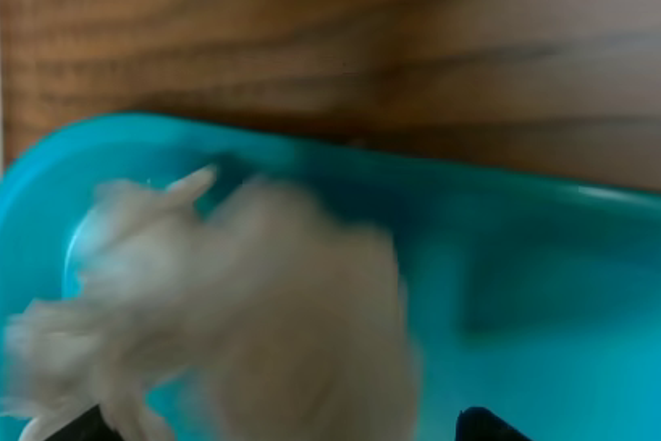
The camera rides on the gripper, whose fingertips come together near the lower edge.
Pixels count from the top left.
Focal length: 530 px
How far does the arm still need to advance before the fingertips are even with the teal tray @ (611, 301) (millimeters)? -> 17 millimeters ahead.
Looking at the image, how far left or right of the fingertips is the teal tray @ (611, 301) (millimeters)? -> My estimate is 63 millimeters right.
